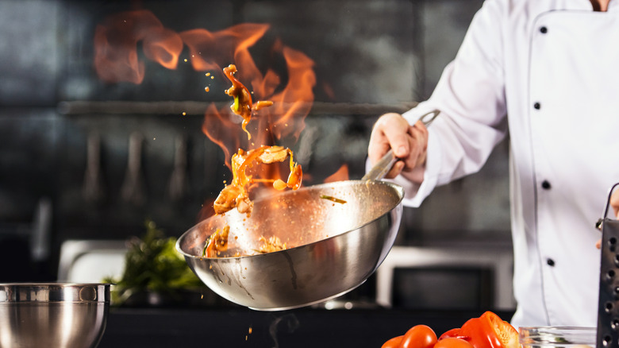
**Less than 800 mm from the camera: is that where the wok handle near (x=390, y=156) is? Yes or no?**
no

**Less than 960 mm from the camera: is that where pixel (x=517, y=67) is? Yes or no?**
no

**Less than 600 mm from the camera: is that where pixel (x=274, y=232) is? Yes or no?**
no

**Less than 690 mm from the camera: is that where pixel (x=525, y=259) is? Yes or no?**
no

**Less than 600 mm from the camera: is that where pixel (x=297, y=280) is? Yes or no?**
no

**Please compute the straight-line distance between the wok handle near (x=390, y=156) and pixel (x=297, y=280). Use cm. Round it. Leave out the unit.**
31

